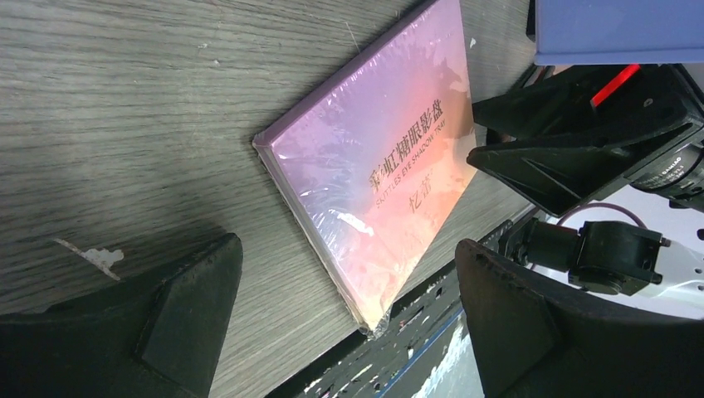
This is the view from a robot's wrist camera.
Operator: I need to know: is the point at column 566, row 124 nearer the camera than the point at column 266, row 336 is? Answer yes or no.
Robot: No.
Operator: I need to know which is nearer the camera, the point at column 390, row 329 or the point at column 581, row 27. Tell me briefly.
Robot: The point at column 581, row 27 is the nearer one.
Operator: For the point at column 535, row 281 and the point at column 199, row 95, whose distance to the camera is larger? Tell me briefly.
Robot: That's the point at column 199, row 95.
